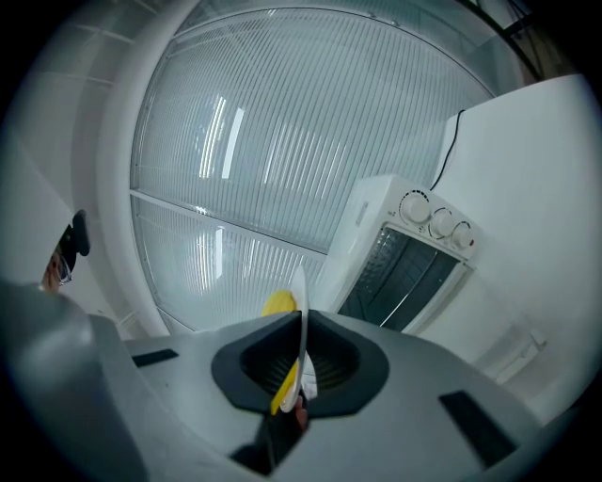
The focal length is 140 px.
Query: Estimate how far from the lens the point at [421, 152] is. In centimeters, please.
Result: roughly 35.9 centimetres
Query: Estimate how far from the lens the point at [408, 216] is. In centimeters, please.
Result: roughly 17.2 centimetres
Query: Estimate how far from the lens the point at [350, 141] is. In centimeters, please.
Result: roughly 39.1 centimetres
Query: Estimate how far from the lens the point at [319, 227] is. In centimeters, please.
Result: roughly 50.2 centimetres
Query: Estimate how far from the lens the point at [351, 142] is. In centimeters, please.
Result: roughly 39.2 centimetres
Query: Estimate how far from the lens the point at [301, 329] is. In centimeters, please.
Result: roughly 9.8 centimetres
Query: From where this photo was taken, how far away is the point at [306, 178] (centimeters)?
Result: roughly 45.1 centimetres
